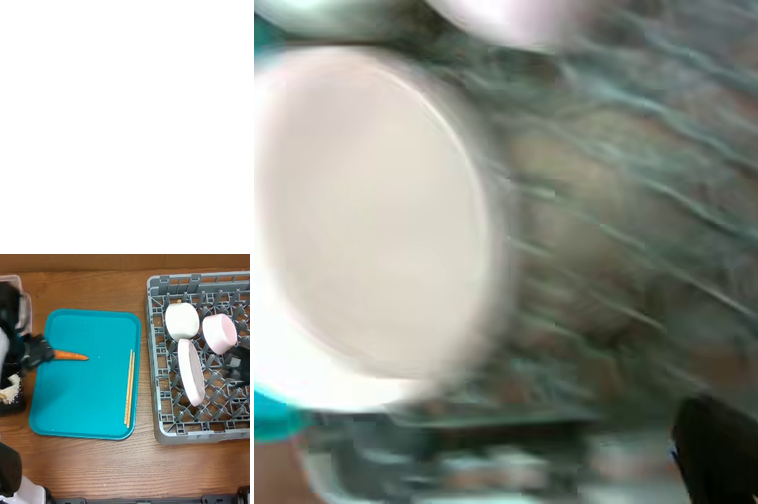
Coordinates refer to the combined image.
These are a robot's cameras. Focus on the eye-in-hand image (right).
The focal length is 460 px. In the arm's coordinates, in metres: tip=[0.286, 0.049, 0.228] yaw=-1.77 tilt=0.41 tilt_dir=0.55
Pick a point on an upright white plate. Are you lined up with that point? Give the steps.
Upright white plate: pixel (332, 226)
Spot straight below the gripper: (558, 259)
Error right in the picture ≈ -0.084 m
Error up in the picture ≈ 0.031 m
Picture right, in the arm's axes = (cos(yaw), sin(yaw)) = (cos(-1.77), sin(-1.77)) = (-0.198, -0.980)
Picture up, in the arm's axes = (-sin(yaw), cos(yaw)) = (0.980, -0.198)
Move = error right × picture right + error up × picture up = -0.084 × (-0.198, -0.980) + 0.031 × (0.980, -0.198) = (0.047, 0.076) m
New position = tip + move = (0.286, 0.049) + (0.047, 0.076) = (0.333, 0.125) m
Length of the move = √(0.047² + 0.076²) = 0.089 m
Lined up (within 0.02 m)? 0.089 ≥ 0.02, so no
